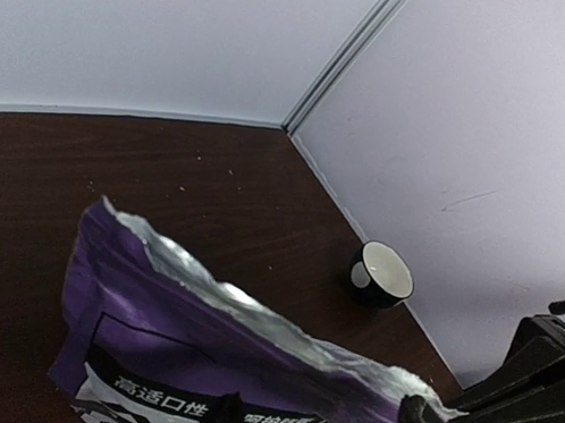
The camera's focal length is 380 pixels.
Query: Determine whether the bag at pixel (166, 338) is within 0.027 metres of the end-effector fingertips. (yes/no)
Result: No
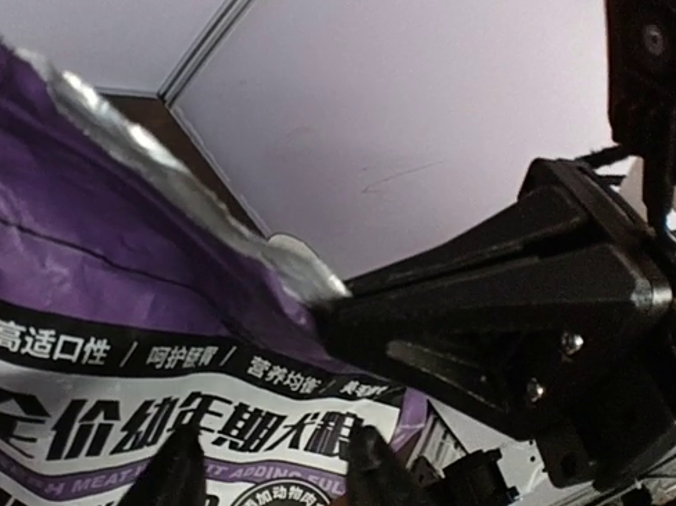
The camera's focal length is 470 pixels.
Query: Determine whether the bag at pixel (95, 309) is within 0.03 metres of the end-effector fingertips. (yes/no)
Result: No
